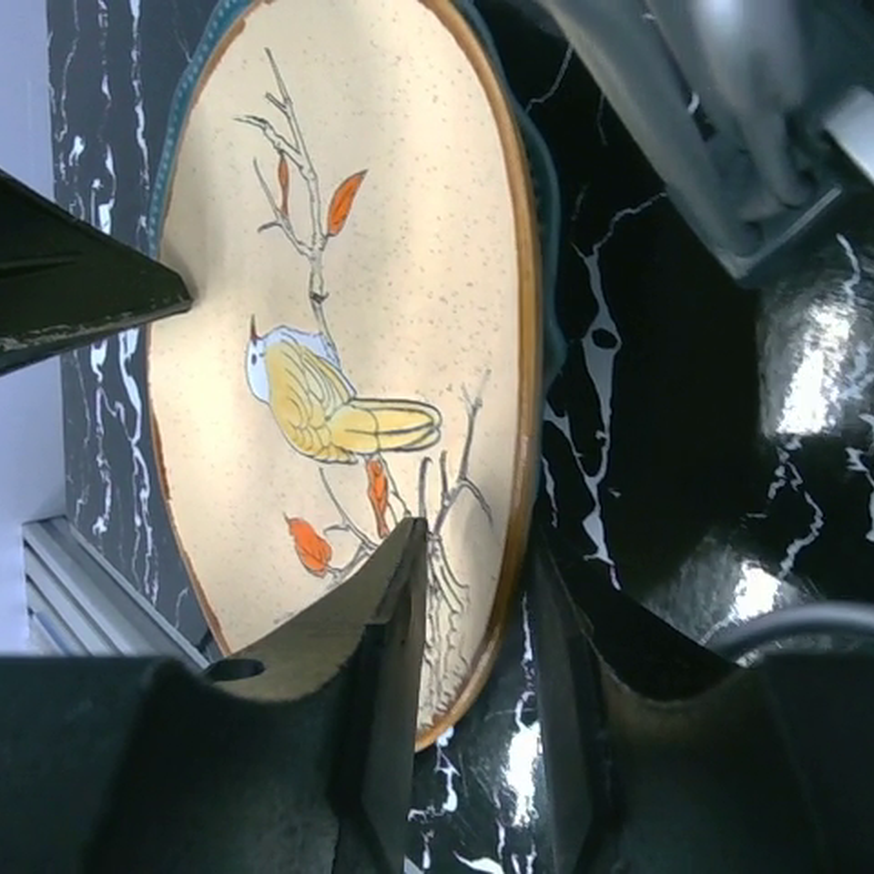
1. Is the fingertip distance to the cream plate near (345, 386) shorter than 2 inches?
No
